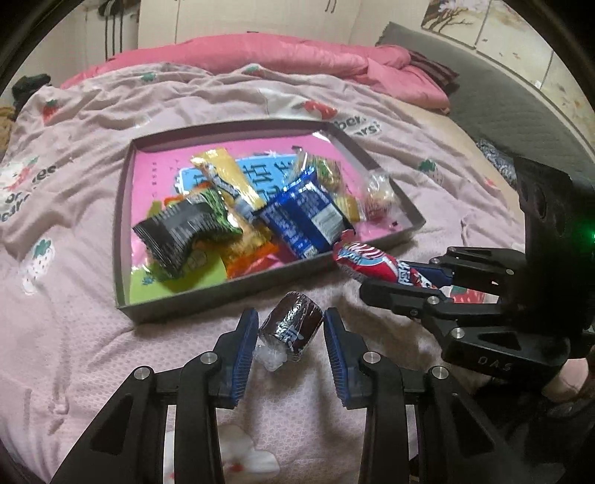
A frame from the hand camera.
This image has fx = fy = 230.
[request] If you measured from the camera, would point x=306, y=270 or point x=367, y=351 be closer?
[reply] point x=367, y=351
[request] What distance separates point x=445, y=170 from the camera (millimetres)? Just the number.
[reply] 351
[request] Please report the distance between the lens and point x=267, y=388. [millimetres] Just the number.
[reply] 137
[request] How far does point x=212, y=138 lie from the point of view of this shot (millimetres)? Just the number.
[reply] 268
[request] Next, the distance between point x=445, y=170 and point x=267, y=388. [millimetres] Just the number.
[reply] 456
[request] How far away does point x=153, y=154 sit from the point where this was shot (millimetres)? Just the number.
[reply] 233
